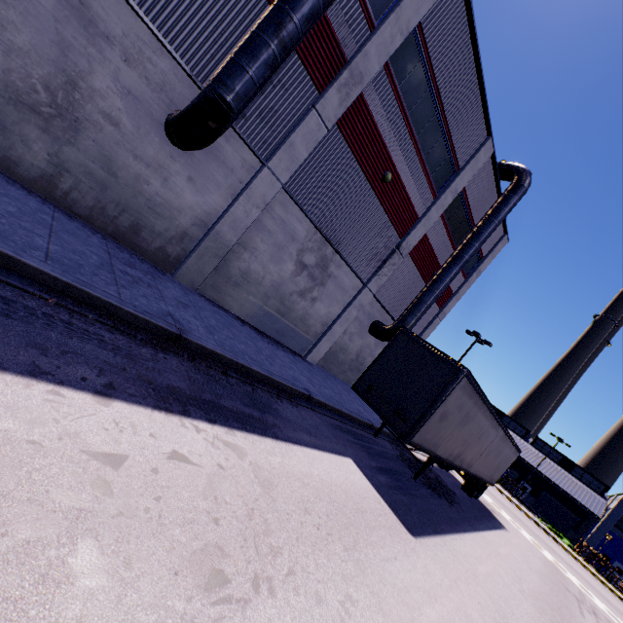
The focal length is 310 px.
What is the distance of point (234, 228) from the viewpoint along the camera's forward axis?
35.5ft

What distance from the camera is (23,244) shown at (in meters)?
5.05

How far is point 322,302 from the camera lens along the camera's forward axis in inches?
598

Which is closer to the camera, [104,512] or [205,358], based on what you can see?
[104,512]

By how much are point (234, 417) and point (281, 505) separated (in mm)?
1828

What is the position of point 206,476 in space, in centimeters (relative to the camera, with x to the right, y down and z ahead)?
(-131, 207, 391)

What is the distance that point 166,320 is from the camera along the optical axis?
22.0 ft

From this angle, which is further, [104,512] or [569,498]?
[569,498]

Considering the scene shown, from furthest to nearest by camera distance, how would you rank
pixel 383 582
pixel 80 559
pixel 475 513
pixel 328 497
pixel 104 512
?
1. pixel 475 513
2. pixel 328 497
3. pixel 383 582
4. pixel 104 512
5. pixel 80 559

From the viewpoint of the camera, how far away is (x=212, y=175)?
986 centimetres

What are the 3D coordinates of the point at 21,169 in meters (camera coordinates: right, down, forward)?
(-6.97, -3.41, 7.49)

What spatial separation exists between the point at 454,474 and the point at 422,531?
16329 mm

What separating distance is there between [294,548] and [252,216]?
9.66m

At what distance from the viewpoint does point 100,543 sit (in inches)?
95.7

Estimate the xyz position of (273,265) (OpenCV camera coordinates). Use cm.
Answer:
(-156, -188, 1263)

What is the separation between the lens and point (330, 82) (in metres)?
10.5

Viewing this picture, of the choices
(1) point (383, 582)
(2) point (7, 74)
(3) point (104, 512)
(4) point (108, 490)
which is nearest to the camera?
(3) point (104, 512)

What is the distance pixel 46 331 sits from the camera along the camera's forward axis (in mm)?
4090

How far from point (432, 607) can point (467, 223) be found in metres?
18.9

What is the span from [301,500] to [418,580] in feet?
8.80

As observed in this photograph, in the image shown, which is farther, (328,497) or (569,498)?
(569,498)

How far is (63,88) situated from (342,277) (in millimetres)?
11298

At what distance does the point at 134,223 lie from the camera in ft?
30.5
